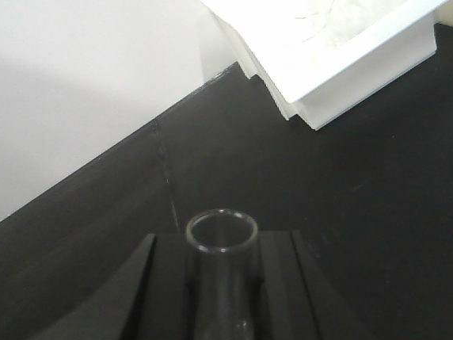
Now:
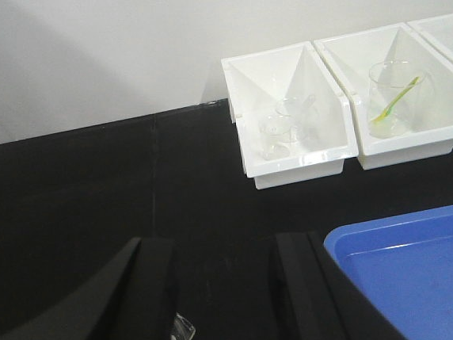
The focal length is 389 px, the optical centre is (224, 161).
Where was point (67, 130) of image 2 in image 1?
[61, 179]
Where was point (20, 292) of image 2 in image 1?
out of view
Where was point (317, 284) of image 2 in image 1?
on the gripper
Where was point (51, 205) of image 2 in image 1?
[48, 271]
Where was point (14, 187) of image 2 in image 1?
[6, 267]
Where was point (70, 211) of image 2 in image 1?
[70, 268]
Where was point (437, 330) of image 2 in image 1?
out of view
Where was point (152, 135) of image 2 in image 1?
[156, 140]
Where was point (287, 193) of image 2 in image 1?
[364, 114]
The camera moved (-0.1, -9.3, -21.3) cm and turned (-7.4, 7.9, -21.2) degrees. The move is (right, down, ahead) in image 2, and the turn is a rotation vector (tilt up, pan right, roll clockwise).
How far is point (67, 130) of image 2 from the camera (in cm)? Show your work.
Match in image 1: (61, 179)
Lens distortion: small
Corrected for the turn = (61, 179) rotated by (7.4, -7.9, 21.2) degrees = (7, 53)
Shift in y = 53 - 130 = -77 px
Pixels from centre = 53 - 161 = -108 px
Depth = (focal length · move down - pixels from centre · move ahead) / shift = (389 · (-9.3) - (-108) · (-21.3)) / (-77) = (-3617.7 - 2300.4) / (-77) = -5918.1 / (-77) = 76.9 cm
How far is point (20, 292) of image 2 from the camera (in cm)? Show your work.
Match in image 1: out of view, so can't triangulate
Depth ≈ 51.7 cm
